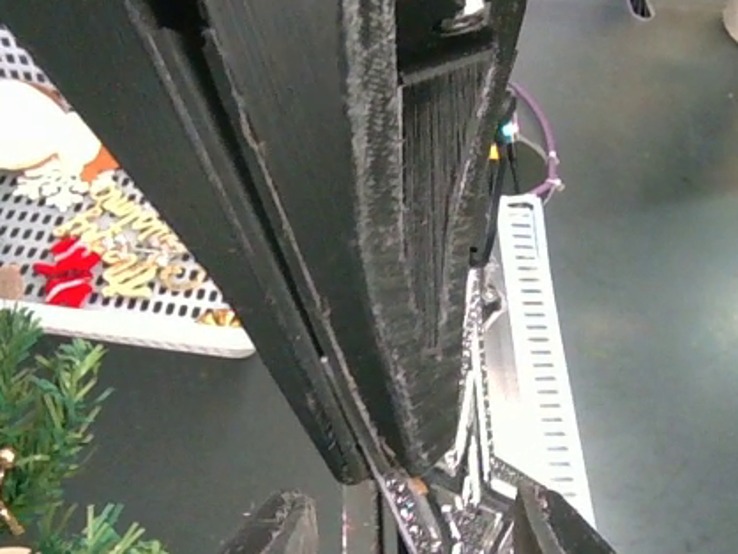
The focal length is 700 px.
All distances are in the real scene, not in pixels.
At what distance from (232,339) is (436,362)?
0.331 m

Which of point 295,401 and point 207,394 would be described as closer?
point 295,401

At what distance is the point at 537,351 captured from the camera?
21.00 inches

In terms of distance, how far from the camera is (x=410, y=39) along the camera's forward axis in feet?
0.327

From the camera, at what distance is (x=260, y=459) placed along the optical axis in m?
0.478

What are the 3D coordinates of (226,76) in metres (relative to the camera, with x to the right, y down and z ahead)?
(-0.015, -0.022, 0.076)

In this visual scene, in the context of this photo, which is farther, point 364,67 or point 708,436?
point 708,436

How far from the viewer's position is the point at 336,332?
84 millimetres

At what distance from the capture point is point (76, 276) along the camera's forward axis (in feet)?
1.721

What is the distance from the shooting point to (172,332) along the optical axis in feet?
1.407

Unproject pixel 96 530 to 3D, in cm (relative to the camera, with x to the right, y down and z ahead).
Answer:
(-9.3, 8.7, 24.2)

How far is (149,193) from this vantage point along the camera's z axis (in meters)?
0.085

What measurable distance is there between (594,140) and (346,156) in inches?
25.09

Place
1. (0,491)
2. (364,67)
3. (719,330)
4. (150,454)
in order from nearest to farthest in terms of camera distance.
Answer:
(364,67)
(0,491)
(150,454)
(719,330)

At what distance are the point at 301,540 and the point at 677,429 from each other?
49.4 cm

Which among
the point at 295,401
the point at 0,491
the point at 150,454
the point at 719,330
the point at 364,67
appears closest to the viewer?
the point at 364,67

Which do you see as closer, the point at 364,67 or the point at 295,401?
the point at 364,67

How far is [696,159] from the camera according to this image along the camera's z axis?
65.6cm

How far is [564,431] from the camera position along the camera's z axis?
0.501m

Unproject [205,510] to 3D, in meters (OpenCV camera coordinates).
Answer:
(-0.106, 0.153, 0.458)

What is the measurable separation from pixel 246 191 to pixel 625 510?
0.471 metres

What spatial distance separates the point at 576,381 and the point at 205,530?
28.5cm

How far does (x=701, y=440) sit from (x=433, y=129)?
0.489m
